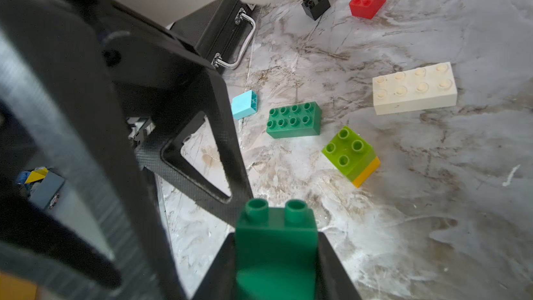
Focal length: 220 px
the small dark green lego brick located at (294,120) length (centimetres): 6.4
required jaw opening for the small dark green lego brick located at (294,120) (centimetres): 3.4
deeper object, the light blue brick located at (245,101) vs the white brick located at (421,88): light blue brick
